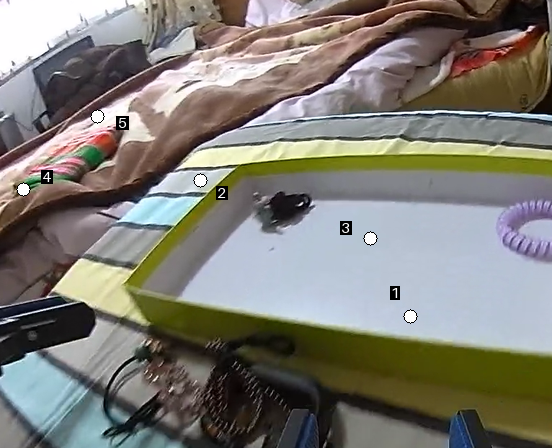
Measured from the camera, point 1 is 209 mm away.
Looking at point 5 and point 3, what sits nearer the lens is point 3.
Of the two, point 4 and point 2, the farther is point 4.
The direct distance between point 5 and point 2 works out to 1461 mm.
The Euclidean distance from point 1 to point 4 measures 933 mm.
